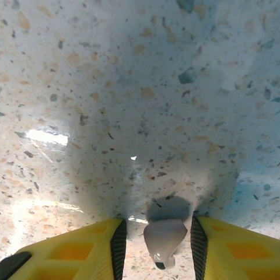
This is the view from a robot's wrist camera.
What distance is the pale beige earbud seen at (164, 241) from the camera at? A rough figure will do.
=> About 8 cm.
